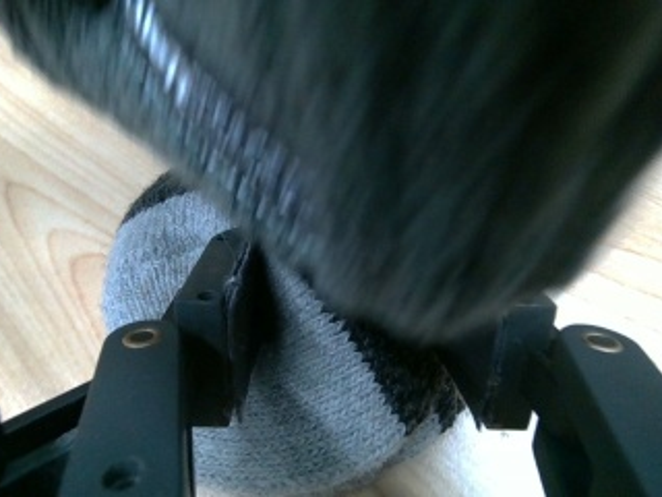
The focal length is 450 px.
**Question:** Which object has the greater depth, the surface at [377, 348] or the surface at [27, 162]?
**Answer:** The surface at [27, 162] is further.

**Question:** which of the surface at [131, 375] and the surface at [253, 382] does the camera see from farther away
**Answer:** The surface at [253, 382] is deeper.

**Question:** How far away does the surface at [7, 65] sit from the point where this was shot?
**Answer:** The depth is 7.4 inches.

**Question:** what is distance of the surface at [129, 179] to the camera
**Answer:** The camera is 6.0 inches from the surface at [129, 179].

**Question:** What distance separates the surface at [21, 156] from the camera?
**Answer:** Looks like 6.2 inches.

